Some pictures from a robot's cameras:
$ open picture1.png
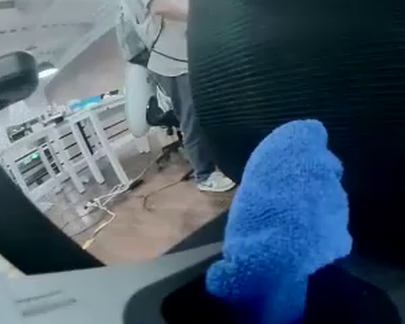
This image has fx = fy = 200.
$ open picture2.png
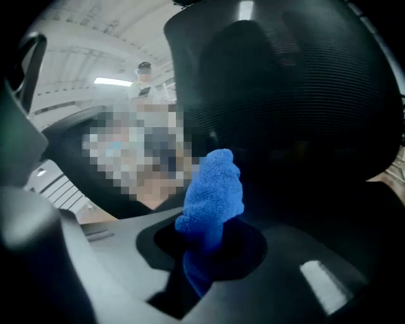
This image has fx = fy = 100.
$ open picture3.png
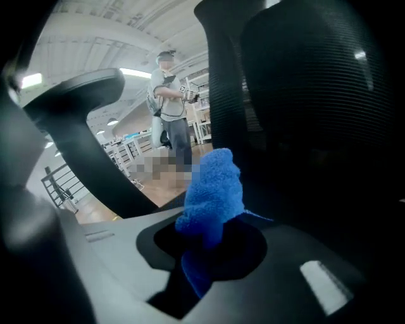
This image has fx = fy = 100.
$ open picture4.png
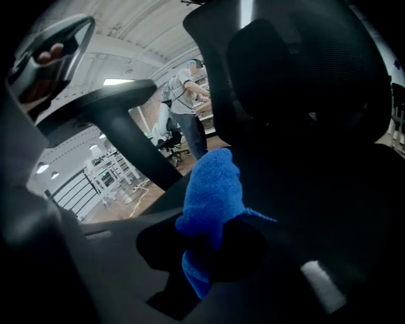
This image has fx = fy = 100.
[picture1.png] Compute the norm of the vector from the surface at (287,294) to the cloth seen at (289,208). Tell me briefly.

Around 3.4 cm.

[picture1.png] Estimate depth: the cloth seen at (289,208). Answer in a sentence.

I'd estimate 7.0 cm.

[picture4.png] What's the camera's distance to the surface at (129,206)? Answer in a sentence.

It's 112.5 cm away.

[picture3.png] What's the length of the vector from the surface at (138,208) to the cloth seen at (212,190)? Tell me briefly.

14.4 cm or so.

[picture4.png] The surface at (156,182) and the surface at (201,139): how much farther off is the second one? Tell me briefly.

Roughly 93.4 cm farther from the camera.

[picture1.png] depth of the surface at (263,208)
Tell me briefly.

7.4 cm.

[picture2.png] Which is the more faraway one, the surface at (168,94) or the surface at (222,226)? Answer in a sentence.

That's the surface at (168,94).

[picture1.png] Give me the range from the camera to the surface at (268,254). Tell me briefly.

Estimated at 6.8 cm.

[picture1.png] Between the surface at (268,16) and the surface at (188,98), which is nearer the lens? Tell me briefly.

The surface at (268,16), I think.

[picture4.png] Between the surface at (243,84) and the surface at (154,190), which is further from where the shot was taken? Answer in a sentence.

The surface at (154,190) is deeper.

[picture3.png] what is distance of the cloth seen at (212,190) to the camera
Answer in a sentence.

The cloth seen at (212,190) sits about 7.4 cm away.

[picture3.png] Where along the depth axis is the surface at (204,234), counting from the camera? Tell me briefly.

Around 6.7 cm.

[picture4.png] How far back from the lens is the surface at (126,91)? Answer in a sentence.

I'd estimate 11.4 cm.

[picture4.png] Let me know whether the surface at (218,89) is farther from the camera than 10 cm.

Yep

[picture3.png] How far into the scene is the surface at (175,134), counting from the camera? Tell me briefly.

Depth: 103.4 cm.

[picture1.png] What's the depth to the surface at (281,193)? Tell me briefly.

7.2 cm from the camera.

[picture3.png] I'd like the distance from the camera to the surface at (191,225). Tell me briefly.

Estimated at 6.5 cm.

